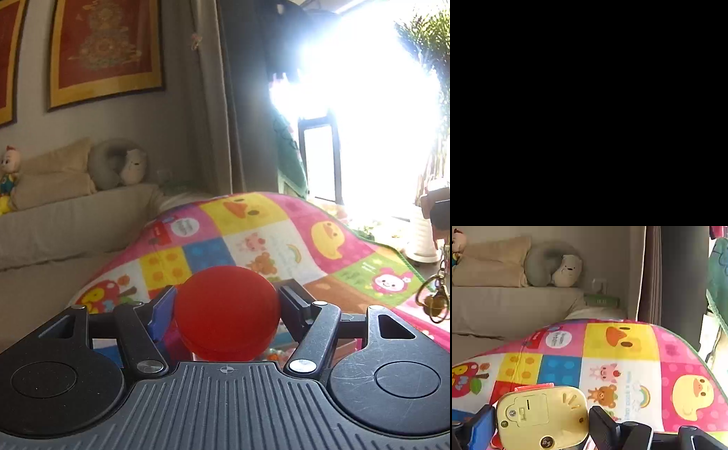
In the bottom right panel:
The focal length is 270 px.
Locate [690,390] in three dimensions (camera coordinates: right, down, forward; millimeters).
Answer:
(257, 128, 630)

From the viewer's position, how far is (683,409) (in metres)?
0.60

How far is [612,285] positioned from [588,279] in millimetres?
136

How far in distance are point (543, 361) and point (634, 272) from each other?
0.51 m

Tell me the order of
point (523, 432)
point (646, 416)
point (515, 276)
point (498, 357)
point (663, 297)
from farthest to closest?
point (515, 276) > point (663, 297) > point (498, 357) > point (646, 416) > point (523, 432)

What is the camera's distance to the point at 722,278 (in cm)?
139.7

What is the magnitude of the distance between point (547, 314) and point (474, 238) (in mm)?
745

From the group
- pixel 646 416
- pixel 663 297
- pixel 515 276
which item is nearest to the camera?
pixel 646 416

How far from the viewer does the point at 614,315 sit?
1.09 metres

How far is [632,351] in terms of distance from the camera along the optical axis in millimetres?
692

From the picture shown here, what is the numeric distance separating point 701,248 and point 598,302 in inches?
22.09

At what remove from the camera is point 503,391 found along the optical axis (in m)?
0.59

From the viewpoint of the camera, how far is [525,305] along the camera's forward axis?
4.398 feet

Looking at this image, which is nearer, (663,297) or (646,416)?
(646,416)

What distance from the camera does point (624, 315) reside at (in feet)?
3.57

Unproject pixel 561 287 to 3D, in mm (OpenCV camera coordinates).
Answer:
(-148, -270, 1393)

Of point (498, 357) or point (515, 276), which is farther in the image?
point (515, 276)

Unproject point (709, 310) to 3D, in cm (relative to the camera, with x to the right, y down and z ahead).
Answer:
(74.1, -16.8, 151.7)

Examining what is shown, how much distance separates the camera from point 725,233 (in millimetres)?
2289

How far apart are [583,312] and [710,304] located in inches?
32.55

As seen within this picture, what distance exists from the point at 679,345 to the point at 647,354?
10.7 centimetres

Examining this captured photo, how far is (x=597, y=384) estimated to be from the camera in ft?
2.07

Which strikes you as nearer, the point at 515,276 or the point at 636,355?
the point at 636,355
